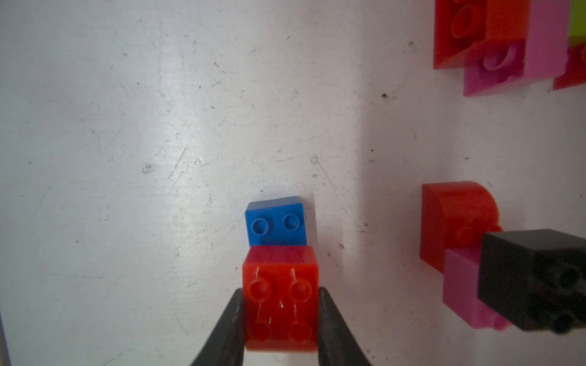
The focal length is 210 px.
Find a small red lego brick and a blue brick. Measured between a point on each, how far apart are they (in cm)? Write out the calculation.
Small red lego brick: at (280, 319), depth ≈ 8.4 cm
Blue brick: at (275, 223), depth ≈ 11.1 cm
Gap across the image ≈ 3.2 cm
Depth gap = 11.1 - 8.4 = 2.7 cm
Straight-line distance = √(gap across the image² + depth gap²) = √(3.2² + 2.7²) = 4.2 cm
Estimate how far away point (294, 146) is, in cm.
12.8
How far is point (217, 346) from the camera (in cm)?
6.3
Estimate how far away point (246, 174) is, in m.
0.13
